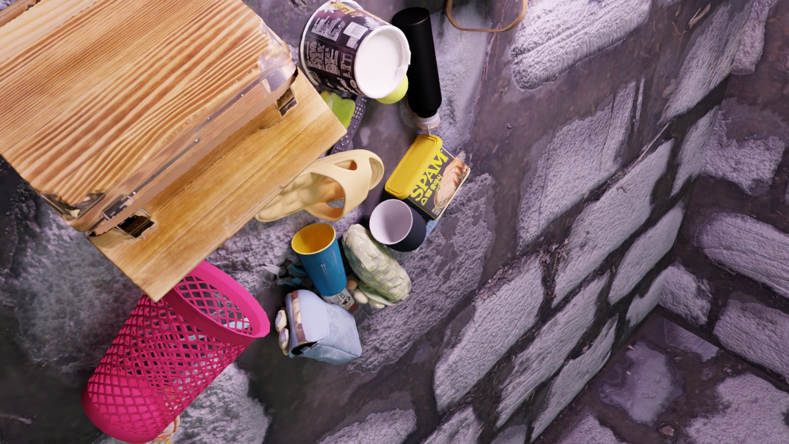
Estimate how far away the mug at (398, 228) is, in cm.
106.5
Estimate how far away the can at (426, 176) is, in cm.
108.9
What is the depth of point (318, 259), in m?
0.964
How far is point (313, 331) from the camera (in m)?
0.999
